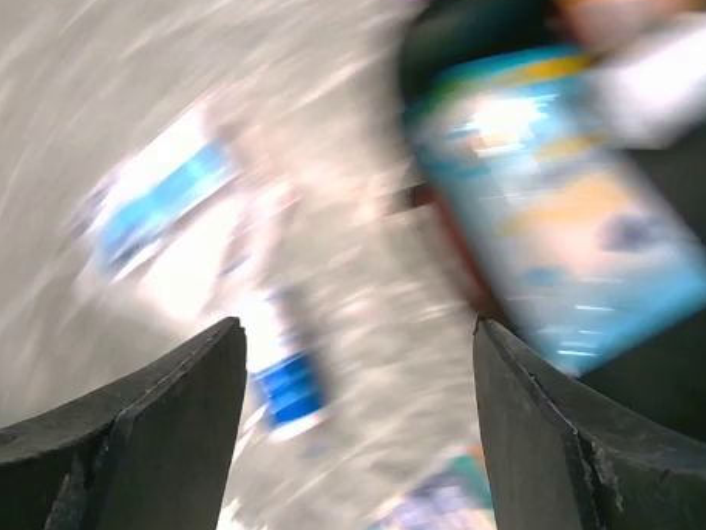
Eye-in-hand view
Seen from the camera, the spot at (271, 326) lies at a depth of 0.37 meters.
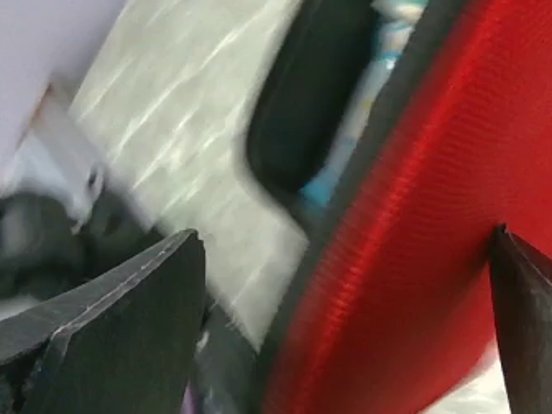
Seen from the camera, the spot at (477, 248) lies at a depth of 0.14 meters.
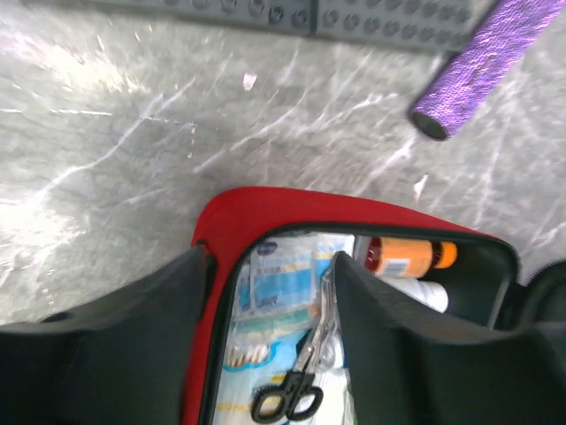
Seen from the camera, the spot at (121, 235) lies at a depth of 0.22 meters.
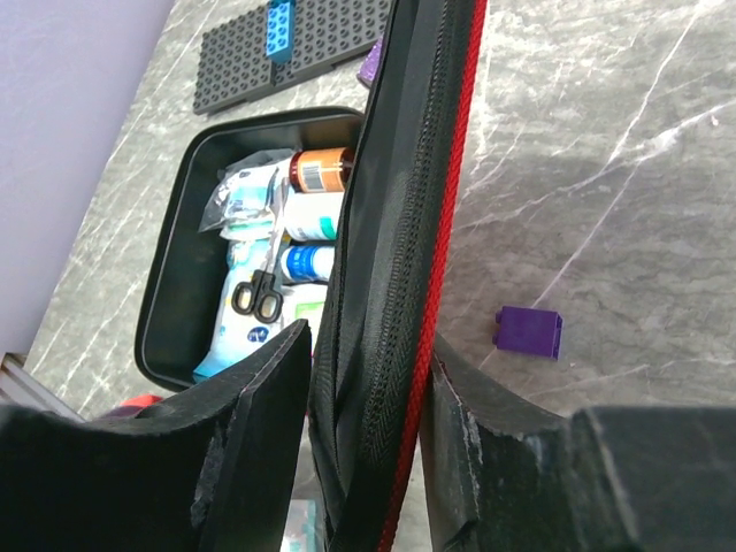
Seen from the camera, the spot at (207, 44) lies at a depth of 0.61 meters.
